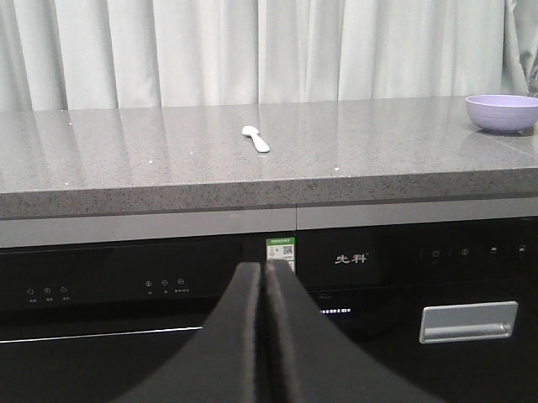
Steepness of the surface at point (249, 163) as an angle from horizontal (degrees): 0°
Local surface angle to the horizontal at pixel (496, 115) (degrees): 75°
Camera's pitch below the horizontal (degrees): 23°
